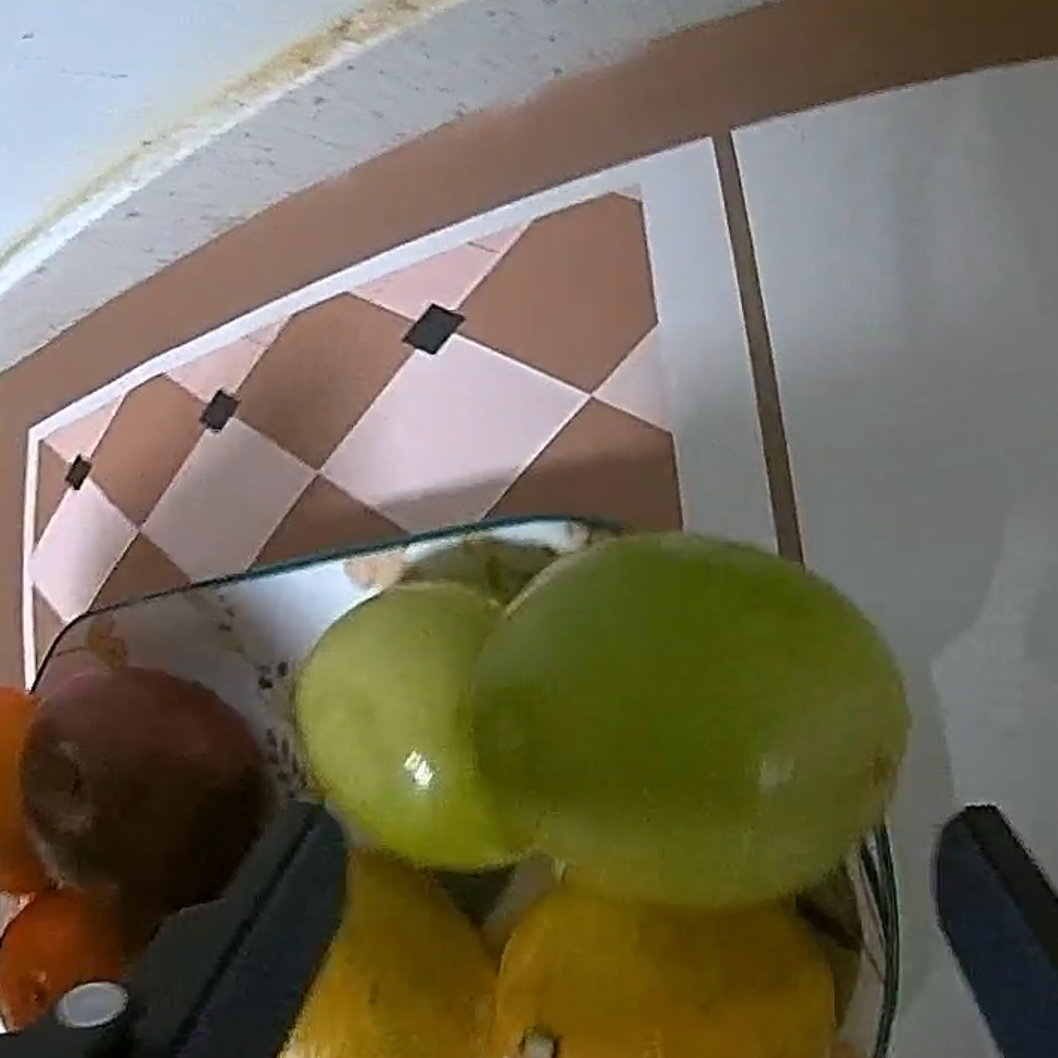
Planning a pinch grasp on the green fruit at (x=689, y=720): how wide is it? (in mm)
60 millimeters

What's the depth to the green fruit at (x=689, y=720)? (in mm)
111 millimeters

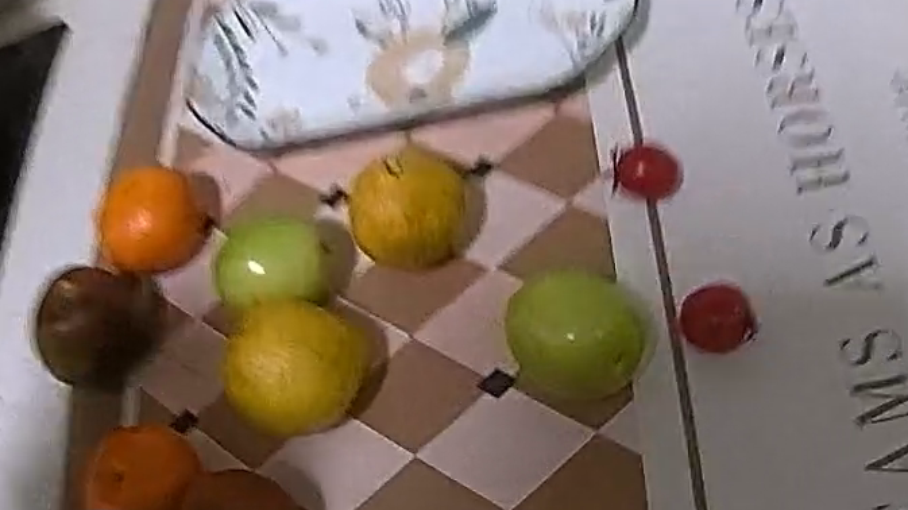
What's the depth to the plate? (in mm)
490 millimeters

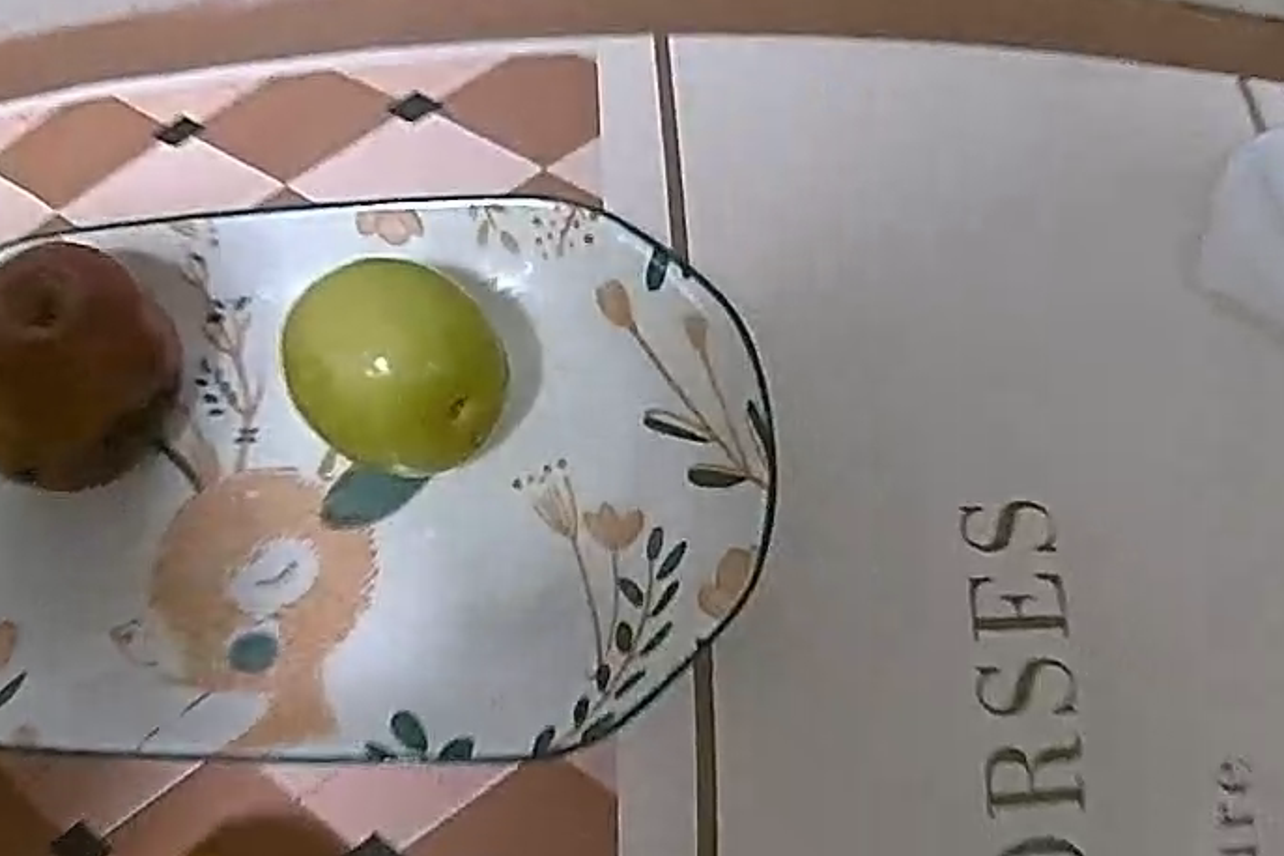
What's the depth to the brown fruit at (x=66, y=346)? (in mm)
274 millimeters

